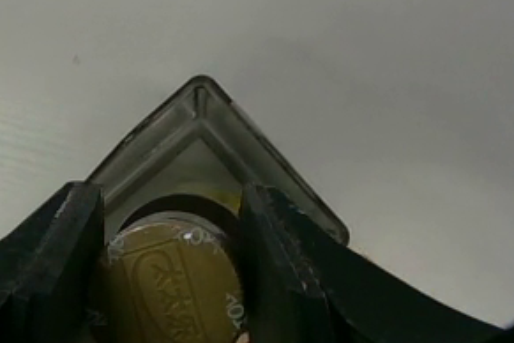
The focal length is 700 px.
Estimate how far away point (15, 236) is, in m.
0.108
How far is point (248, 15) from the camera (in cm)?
32.2
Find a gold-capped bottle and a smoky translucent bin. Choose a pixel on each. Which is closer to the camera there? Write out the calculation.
Gold-capped bottle: at (168, 303), depth ≈ 11.5 cm
Smoky translucent bin: at (209, 114), depth ≈ 24.7 cm
Comparison: 11.5 < 24.7
Closer to the camera: gold-capped bottle
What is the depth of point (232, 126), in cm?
24.6
